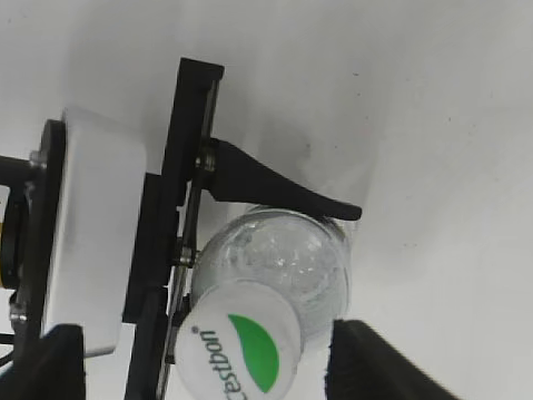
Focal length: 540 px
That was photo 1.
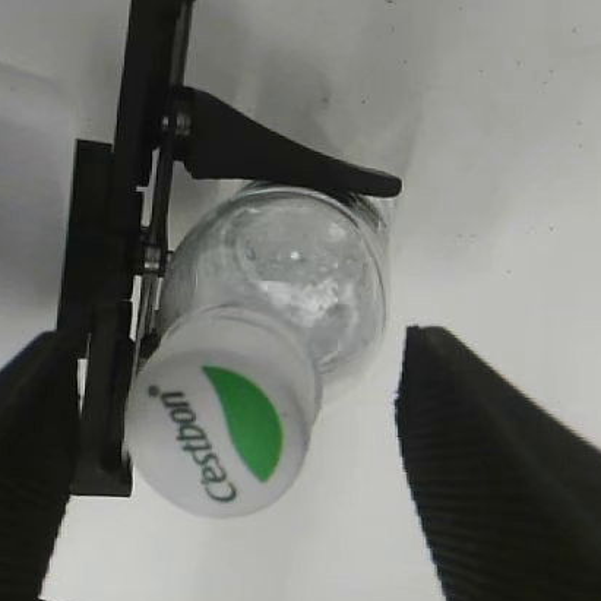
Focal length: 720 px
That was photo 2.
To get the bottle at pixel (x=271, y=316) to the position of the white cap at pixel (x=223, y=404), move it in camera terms 8 millimetres left, 12 millimetres down and 13 millimetres back.
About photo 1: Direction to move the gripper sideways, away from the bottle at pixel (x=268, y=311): left.
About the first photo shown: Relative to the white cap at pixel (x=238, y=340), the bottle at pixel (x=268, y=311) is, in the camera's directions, 7 millimetres right, 7 millimetres up and 1 millimetre forward.
